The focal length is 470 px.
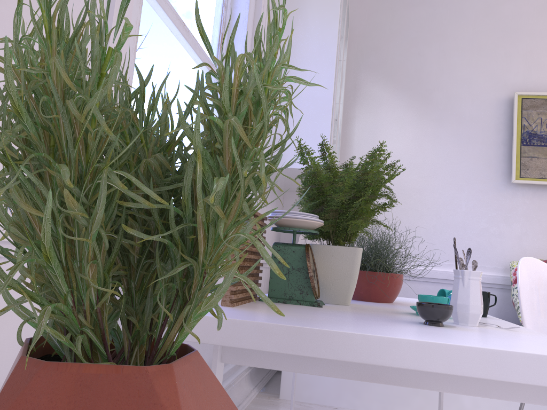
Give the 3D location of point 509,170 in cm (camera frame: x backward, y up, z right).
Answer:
(-322, 24, 161)

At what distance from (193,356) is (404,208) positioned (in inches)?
126

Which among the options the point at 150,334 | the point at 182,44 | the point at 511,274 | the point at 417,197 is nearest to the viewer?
the point at 150,334

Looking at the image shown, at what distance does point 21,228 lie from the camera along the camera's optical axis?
224mm

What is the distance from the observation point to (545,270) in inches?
77.2

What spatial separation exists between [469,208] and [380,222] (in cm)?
197

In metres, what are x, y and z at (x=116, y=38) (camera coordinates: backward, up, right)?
(-1.09, 0.38, -0.36)

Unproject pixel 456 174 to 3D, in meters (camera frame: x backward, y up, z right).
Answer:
(-3.28, 0.21, 1.27)

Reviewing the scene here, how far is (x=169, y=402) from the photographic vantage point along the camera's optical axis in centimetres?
22

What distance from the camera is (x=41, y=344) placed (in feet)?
0.88

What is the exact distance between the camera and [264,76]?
25 centimetres

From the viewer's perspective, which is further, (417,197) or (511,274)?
(417,197)

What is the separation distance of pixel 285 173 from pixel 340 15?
3.01 ft

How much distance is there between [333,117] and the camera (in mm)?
2533

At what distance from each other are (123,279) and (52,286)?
0.16 feet

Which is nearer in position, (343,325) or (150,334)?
(150,334)

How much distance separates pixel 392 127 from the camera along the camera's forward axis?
3.40 metres

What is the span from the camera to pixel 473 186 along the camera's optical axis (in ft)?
10.7

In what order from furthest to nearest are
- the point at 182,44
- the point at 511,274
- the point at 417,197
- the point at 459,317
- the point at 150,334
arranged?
the point at 417,197 > the point at 511,274 > the point at 182,44 > the point at 459,317 > the point at 150,334

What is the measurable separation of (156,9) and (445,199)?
237cm

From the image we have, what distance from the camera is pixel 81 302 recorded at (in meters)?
0.23

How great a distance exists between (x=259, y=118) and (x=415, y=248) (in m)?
3.18

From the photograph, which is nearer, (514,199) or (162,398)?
(162,398)
